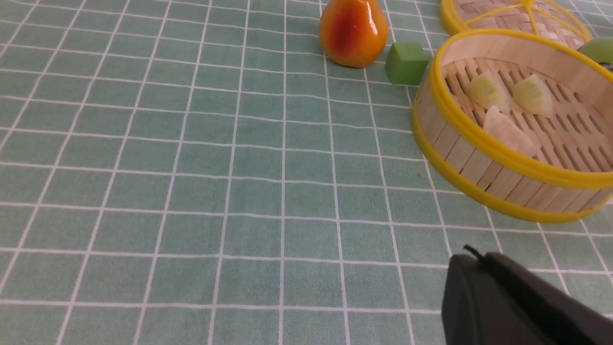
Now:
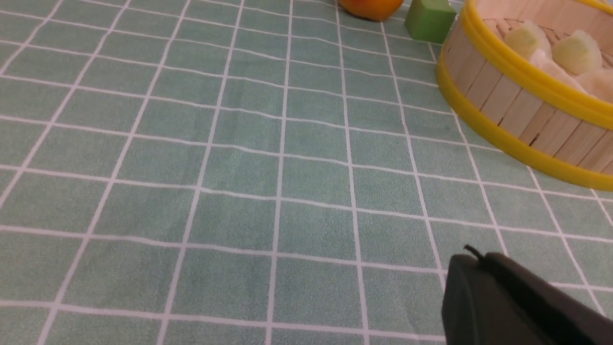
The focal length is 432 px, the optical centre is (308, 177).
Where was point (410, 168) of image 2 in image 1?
[386, 219]
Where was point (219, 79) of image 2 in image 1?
[229, 149]
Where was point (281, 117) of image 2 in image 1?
[281, 180]
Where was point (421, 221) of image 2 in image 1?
[394, 267]
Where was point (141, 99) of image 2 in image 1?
[168, 177]
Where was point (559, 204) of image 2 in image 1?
[508, 240]
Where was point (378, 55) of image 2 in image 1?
[361, 105]
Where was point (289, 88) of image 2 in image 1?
[286, 150]
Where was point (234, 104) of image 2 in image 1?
[242, 172]
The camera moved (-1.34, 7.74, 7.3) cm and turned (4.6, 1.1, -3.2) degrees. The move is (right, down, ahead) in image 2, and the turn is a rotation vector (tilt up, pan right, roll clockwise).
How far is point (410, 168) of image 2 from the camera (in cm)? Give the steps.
Match in image 1: (386, 219)
Lens distortion: small
Corrected for the turn = (386, 219) rotated by (-4.6, -1.1, 3.2) degrees = (375, 258)
Disparity in y = 258 - 168 = 90 px
Pixels from centre = 258 - 177 = 81 px
Depth = (focal length * move down - pixels from centre * move ahead) / disparity = (432 * 7.74 - 81 * 7.3) / 90 = (3343.68 - 591.3) / 90 = 2752.38 / 90 = 30.6 cm
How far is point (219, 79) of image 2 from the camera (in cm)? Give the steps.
Match in image 1: (229, 149)
Lens distortion: small
Corrected for the turn = (229, 149) rotated by (-4.6, -1.1, 3.2) degrees = (221, 179)
Disparity in y = 179 - 79 = 100 px
Pixels from centre = 179 - 177 = 2 px
Depth = (focal length * move down - pixels from centre * move ahead) / disparity = (432 * 7.74 - 2 * 7.3) / 100 = (3343.68 - 14.6) / 100 = 3329.08 / 100 = 33.3 cm
